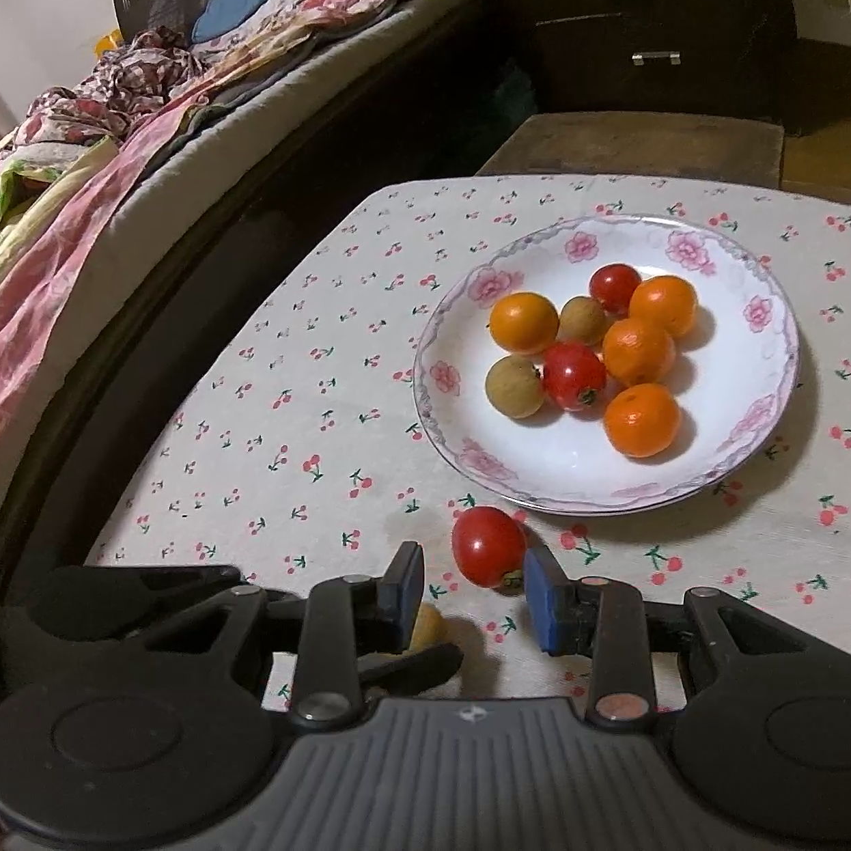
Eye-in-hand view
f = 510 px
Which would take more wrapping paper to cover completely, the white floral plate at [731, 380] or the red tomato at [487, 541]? the white floral plate
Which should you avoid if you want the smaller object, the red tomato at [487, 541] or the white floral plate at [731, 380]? the white floral plate
